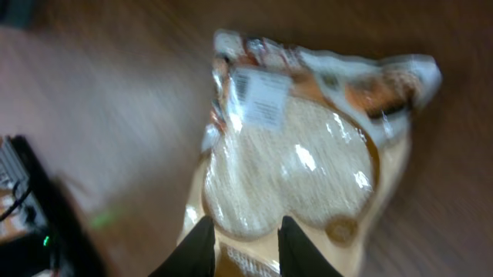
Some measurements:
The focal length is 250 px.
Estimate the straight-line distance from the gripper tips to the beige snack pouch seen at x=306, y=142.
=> 114 millimetres
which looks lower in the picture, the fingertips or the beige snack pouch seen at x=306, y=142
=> the fingertips
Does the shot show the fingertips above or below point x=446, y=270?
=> above
